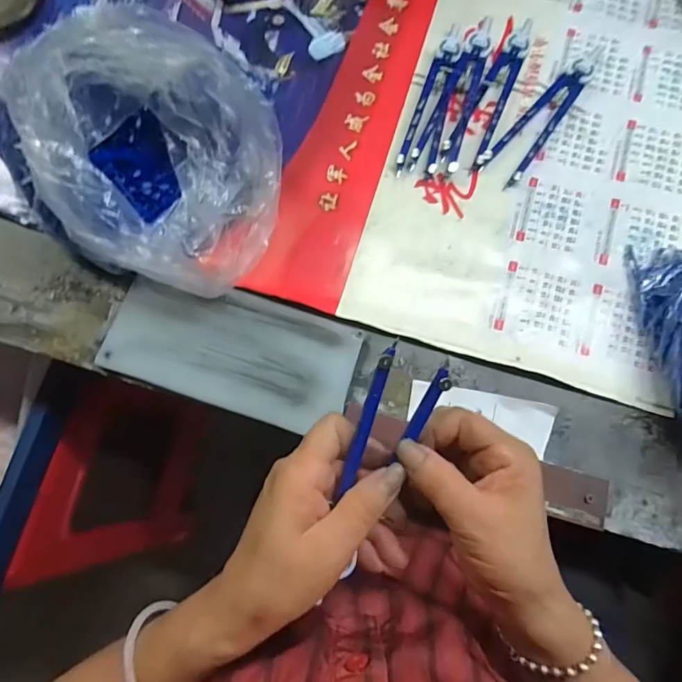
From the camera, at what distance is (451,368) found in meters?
0.360

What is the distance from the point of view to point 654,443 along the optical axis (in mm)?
345

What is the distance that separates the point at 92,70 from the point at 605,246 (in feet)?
1.391

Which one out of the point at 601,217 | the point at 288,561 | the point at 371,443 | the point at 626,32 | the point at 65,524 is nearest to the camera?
the point at 288,561

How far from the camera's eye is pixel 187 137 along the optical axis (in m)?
0.368

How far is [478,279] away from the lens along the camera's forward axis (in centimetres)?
37.4

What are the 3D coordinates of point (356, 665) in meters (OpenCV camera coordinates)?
(0.008, 0.173, 0.238)

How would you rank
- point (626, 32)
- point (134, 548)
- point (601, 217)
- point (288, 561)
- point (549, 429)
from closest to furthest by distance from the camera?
point (288, 561)
point (549, 429)
point (601, 217)
point (626, 32)
point (134, 548)

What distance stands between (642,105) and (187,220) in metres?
0.421

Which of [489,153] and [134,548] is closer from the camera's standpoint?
[489,153]

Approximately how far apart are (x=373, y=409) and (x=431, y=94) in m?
0.314

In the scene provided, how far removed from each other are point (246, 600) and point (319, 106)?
1.310ft

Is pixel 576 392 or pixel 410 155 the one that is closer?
pixel 576 392

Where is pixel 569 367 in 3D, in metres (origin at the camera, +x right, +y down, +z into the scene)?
(0.182, 0.021, 0.356)

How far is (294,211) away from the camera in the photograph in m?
0.390

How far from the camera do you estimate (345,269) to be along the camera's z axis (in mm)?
379

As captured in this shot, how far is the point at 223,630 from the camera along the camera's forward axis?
0.752 feet

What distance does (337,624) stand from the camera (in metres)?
0.275

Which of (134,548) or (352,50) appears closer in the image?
(352,50)

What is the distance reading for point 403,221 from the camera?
1.275ft

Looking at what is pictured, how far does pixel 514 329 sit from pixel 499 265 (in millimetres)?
56

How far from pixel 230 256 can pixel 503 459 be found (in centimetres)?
23.5

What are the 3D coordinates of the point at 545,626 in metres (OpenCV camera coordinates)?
(0.107, 0.149, 0.234)
